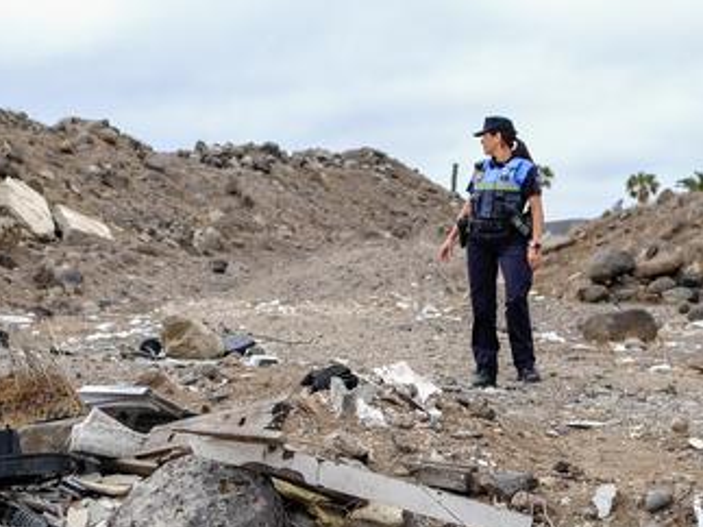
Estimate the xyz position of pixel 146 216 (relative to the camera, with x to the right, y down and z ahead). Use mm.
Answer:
(-3925, -886, 23848)

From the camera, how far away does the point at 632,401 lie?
7.73m

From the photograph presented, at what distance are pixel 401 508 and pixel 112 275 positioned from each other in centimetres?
1414

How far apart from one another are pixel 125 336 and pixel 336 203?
2061 centimetres

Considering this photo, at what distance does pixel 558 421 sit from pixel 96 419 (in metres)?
2.74

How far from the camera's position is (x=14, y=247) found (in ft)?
59.1

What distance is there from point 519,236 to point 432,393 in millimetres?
1856

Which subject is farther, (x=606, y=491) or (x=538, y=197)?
(x=538, y=197)

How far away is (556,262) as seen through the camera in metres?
19.5

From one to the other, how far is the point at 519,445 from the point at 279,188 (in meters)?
24.9

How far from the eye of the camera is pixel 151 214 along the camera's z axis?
24135mm

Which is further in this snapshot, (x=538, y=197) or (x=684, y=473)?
(x=538, y=197)

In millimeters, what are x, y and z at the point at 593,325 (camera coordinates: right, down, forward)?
(2367, 617, 12314)

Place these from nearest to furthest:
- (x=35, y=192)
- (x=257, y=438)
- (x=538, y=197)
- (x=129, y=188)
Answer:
(x=257, y=438) → (x=538, y=197) → (x=35, y=192) → (x=129, y=188)

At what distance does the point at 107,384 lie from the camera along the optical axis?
714 cm

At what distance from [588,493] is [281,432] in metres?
1.24

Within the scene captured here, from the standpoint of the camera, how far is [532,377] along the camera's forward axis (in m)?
8.31

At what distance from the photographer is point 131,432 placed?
208 inches

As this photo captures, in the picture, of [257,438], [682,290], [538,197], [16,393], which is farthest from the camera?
[682,290]

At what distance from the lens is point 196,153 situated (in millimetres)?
31983

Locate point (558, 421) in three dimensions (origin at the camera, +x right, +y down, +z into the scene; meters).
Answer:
(1.14, 0.87, 6.87)

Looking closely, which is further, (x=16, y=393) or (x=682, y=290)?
(x=682, y=290)

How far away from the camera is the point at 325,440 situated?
5269 mm
